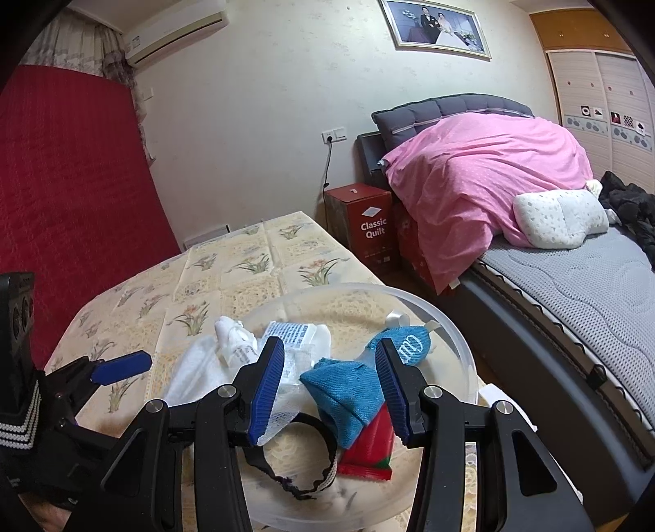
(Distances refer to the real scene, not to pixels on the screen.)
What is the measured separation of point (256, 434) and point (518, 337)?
0.827m

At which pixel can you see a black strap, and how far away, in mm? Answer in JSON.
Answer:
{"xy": [311, 458], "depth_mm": 144}

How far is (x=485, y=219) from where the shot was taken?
2.548ft

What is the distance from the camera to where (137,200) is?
3.967 ft

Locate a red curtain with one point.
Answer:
[62,184]

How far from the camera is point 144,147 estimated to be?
4.318 feet

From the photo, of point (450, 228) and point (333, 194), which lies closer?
point (450, 228)

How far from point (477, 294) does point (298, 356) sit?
0.838 meters

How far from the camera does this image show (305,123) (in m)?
1.523

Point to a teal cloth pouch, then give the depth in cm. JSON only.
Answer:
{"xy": [348, 389], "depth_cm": 14.1}

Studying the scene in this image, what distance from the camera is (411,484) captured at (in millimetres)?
113

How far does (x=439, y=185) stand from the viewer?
35.54 inches

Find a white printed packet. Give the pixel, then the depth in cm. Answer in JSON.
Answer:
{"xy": [295, 334], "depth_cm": 22.3}

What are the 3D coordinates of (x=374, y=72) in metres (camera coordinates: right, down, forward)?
(0.341, -1.516, 1.384)

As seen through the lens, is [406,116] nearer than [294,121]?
Yes

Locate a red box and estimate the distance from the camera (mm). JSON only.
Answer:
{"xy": [369, 229], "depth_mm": 1400}

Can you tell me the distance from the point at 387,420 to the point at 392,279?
1.402 metres

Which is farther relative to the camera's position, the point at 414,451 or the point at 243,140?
the point at 243,140

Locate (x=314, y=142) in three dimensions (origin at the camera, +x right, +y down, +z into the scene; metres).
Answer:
(-0.099, -0.952, 1.597)

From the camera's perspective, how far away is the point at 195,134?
140.1 centimetres

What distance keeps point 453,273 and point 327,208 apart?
3.461 ft

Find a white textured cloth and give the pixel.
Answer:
[193,373]

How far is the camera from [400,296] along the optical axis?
0.825 feet
